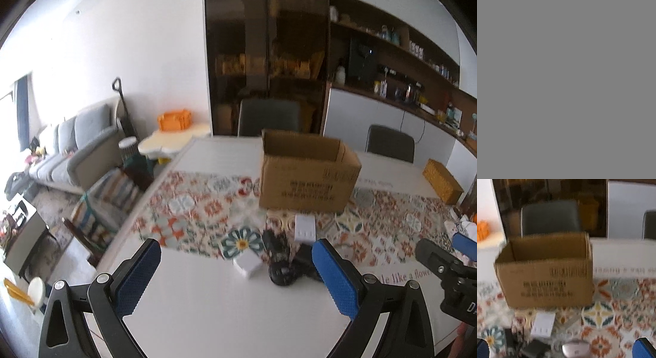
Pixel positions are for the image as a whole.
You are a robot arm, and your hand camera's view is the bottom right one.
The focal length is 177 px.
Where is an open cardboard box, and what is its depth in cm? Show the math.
Location: (546, 272)
Endpoints: (495, 274), (593, 269)
Apparent size = sqrt((593 - 495)**2 + (274 - 269)**2) = 98 px
True size ~ 23.1 cm
Depth = focal length * true size / apparent size = 177 * 23.1 / 98 = 41.7 cm
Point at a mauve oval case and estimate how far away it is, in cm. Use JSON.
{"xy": [575, 349], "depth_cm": 34.7}
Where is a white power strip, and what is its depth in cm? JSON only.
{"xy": [543, 325], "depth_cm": 41.8}
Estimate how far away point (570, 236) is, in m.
0.481
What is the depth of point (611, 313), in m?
0.445
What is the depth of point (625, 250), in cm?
68.6
